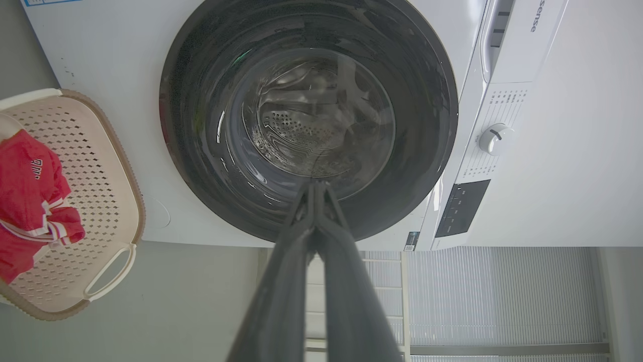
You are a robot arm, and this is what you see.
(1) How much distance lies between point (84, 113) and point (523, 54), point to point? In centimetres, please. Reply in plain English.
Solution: Around 70.0 centimetres, point to point.
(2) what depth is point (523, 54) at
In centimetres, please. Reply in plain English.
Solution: I'd say 36.8 centimetres.
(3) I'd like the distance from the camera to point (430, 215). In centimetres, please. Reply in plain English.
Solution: Point (430, 215) sits about 54.3 centimetres away.
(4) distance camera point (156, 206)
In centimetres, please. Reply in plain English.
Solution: It's roughly 57.4 centimetres from the lens.
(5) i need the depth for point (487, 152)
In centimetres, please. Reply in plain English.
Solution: Point (487, 152) sits about 44.6 centimetres away.
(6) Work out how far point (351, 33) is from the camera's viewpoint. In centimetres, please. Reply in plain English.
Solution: Roughly 34.8 centimetres from the viewpoint.
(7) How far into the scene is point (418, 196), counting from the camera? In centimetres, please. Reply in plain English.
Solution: Its depth is about 46.4 centimetres.
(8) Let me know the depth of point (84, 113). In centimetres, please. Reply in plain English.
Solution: Somewhere near 38.3 centimetres.
